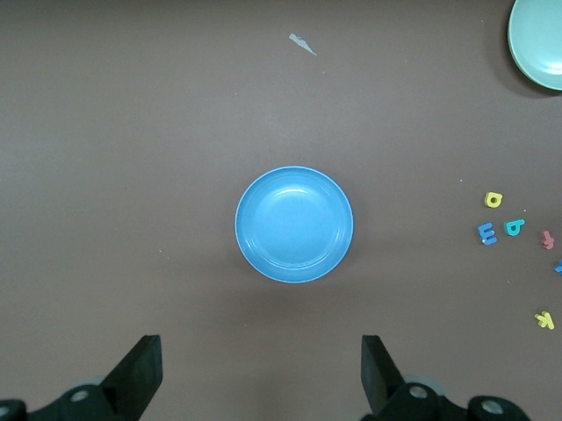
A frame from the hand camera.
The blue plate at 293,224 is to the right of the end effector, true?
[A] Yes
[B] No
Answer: A
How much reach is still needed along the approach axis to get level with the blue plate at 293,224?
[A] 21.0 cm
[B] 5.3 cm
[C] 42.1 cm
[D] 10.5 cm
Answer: C
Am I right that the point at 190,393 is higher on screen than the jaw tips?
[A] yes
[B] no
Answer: B
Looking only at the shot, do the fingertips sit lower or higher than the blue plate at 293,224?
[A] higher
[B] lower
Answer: B
